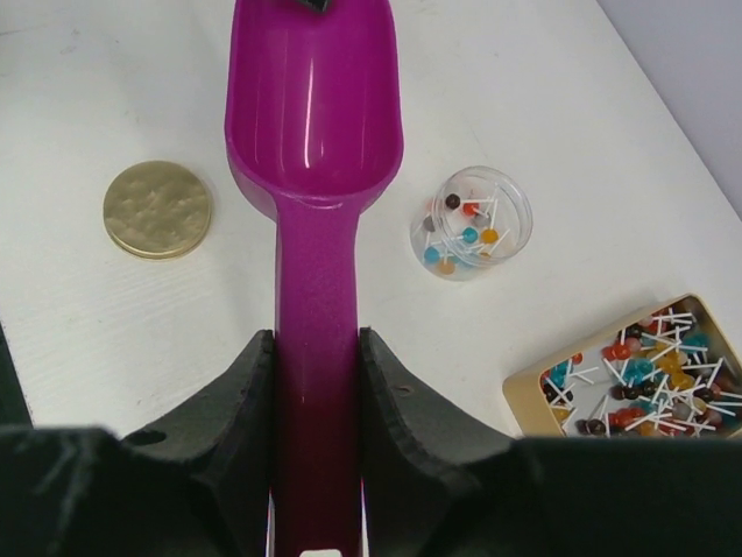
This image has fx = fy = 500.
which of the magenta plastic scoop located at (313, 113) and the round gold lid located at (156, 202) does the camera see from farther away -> round gold lid
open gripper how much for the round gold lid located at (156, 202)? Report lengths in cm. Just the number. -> 8.2
